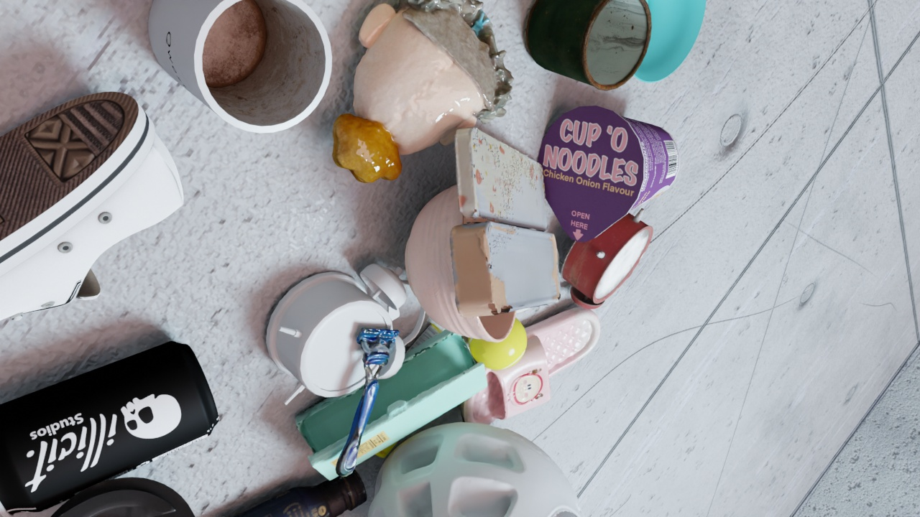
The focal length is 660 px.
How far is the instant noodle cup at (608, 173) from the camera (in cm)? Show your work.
Edges: (553, 212), (669, 134)
Physical size: about 14.8 cm
Apparent size = sqrt((669 - 553)^2 + (212 - 134)^2) = 140 px
Depth = focal length * physical size / apparent size = 660 * 14.8 / 140 = 69.8 cm
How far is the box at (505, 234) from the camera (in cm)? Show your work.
Edges: (478, 128), (496, 315)
Physical size: about 16.9 cm
Apparent size = sqrt((496 - 478)^2 + (315 - 128)^2) = 188 px
Depth = focal length * physical size / apparent size = 660 * 16.9 / 188 = 59.3 cm
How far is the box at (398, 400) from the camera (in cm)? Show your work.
Edges: (310, 464), (482, 364)
Physical size: about 19.4 cm
Apparent size = sqrt((482 - 310)^2 + (464 - 364)^2) = 199 px
Depth = focal length * physical size / apparent size = 660 * 19.4 / 199 = 64.3 cm
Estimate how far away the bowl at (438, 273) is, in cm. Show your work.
Edges: (432, 198), (498, 341)
Physical size: about 14.7 cm
Apparent size = sqrt((498 - 432)^2 + (341 - 198)^2) = 157 px
Depth = focal length * physical size / apparent size = 660 * 14.7 / 157 = 61.8 cm
